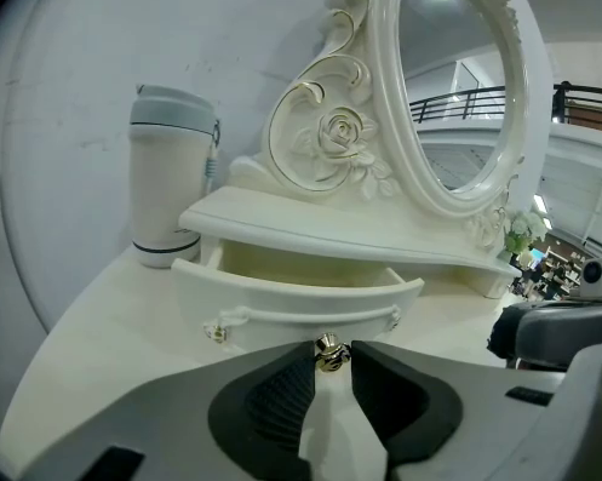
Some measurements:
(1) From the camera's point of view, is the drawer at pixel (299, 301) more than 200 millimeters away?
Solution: No.
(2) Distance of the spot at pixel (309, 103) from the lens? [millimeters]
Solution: Approx. 196 millimeters.
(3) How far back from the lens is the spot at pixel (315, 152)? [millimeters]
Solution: Approx. 218 millimeters.
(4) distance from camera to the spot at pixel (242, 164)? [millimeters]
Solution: Approx. 214 millimeters.
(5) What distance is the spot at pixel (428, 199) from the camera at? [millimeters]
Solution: Approx. 268 millimeters.
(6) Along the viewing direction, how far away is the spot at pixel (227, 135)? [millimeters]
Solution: Approx. 240 millimeters.
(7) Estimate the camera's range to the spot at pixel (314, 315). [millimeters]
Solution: Approx. 105 millimeters.
